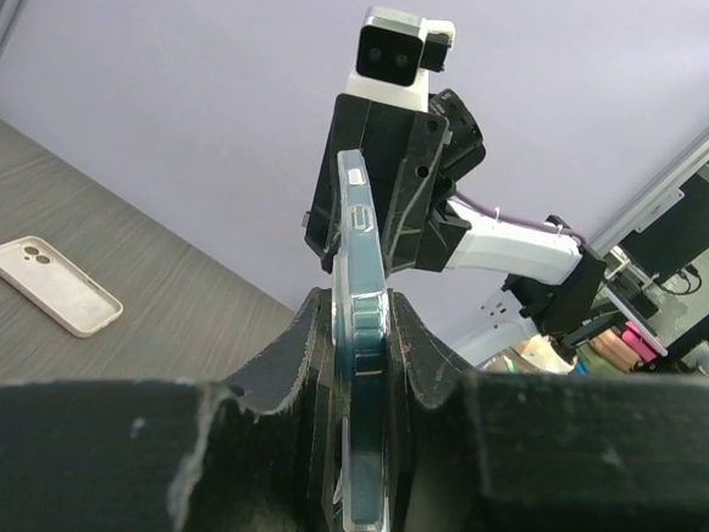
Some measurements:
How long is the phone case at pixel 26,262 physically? 15.2 cm
